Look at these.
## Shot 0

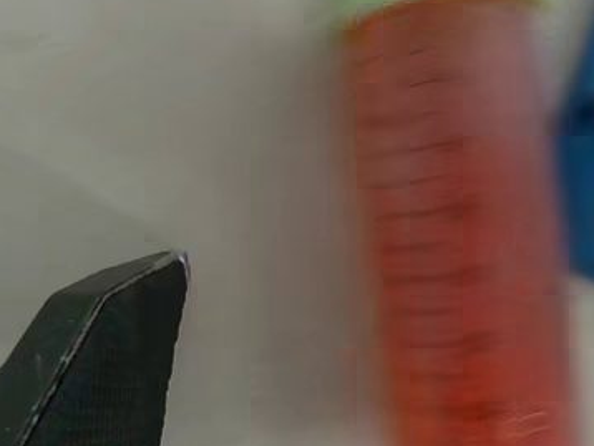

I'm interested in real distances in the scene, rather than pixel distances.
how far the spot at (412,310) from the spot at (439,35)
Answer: 41 mm
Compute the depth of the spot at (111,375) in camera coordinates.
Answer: 76 mm
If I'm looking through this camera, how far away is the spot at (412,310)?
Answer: 98 mm
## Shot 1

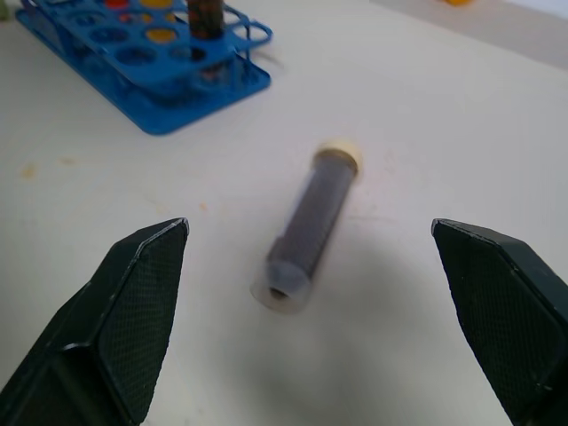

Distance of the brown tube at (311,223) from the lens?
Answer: 184 mm
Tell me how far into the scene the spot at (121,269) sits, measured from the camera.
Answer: 66 mm
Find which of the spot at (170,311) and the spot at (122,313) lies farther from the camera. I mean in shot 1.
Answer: the spot at (170,311)
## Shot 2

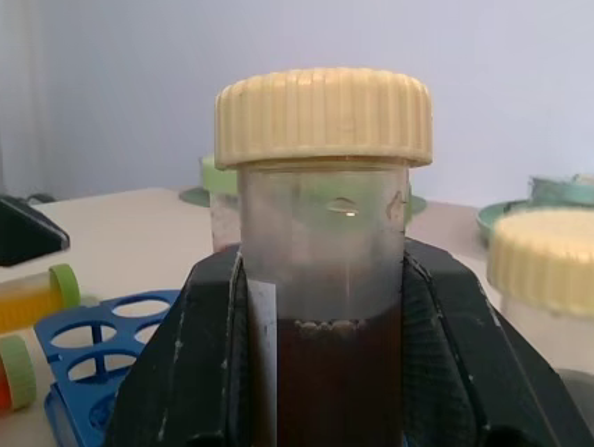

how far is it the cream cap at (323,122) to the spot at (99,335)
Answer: 200 mm
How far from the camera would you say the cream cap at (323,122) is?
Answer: 72 mm
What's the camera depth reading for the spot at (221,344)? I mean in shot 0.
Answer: 108 mm
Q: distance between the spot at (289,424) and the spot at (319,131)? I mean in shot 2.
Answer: 42 mm
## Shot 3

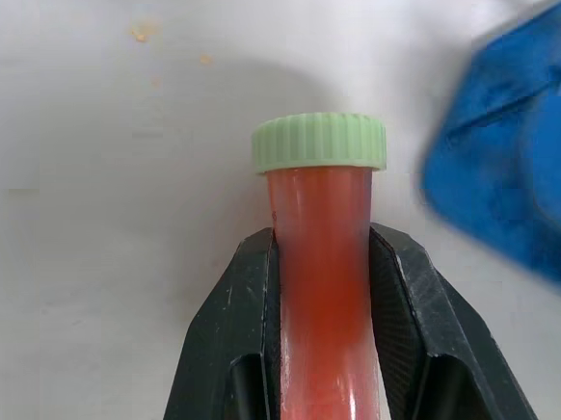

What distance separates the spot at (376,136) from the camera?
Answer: 86 mm
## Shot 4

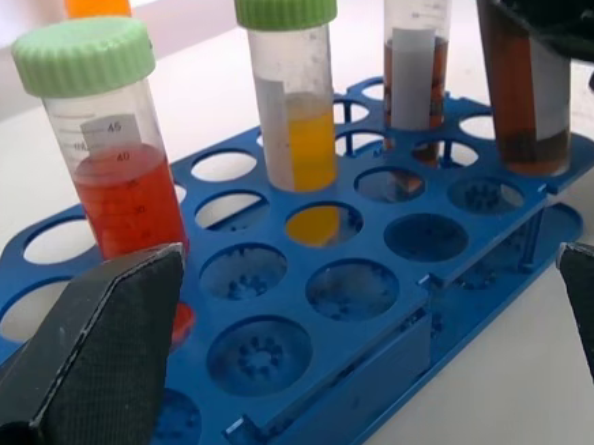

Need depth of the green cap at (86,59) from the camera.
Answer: 140 mm
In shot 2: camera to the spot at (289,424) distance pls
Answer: 80 mm
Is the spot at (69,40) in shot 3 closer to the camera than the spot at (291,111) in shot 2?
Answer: no
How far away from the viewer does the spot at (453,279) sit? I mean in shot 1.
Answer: 90 mm
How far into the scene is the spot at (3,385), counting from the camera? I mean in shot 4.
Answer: 62 mm
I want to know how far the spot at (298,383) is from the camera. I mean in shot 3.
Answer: 91 mm
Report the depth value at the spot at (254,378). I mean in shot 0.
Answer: 109 mm
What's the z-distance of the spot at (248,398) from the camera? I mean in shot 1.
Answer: 143 mm
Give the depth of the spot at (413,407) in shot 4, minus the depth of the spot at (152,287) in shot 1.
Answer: 98 mm
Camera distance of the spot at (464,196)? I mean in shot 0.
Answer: 93 mm
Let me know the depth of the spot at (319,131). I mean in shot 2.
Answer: 72 mm
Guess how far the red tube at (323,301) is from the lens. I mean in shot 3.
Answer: 85 mm
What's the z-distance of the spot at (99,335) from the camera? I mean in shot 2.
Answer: 239 mm
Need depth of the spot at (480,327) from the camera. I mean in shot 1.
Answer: 78 mm
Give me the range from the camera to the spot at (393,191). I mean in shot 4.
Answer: 220 mm
